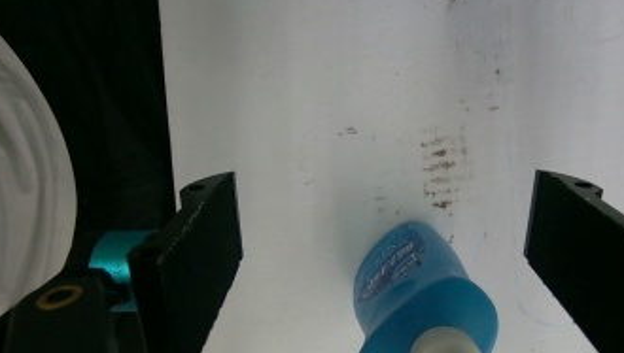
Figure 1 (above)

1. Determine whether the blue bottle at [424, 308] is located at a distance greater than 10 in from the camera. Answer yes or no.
no
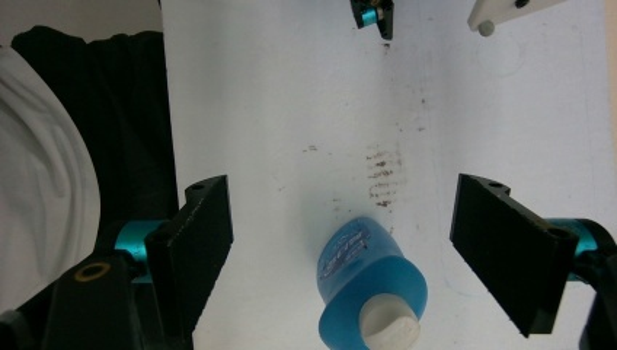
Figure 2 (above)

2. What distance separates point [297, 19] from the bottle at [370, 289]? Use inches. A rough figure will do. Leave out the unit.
12
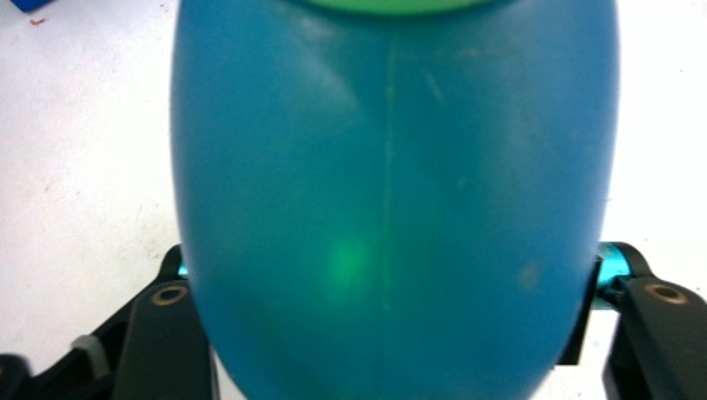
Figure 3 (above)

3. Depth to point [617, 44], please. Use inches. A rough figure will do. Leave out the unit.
9
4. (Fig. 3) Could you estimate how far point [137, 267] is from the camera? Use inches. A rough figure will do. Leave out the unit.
8
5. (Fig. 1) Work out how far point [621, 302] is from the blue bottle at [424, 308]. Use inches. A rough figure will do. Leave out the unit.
5
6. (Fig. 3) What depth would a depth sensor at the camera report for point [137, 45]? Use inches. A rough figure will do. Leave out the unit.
10
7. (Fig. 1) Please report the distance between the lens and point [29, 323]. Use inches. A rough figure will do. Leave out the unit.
2
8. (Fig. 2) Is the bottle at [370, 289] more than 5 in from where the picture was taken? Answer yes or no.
yes
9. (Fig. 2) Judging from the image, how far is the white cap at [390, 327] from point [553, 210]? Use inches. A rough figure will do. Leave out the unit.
12
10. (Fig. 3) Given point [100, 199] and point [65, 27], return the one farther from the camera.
point [65, 27]
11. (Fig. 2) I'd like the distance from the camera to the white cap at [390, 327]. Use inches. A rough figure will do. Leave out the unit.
7
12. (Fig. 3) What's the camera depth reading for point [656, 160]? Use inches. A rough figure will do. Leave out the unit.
8
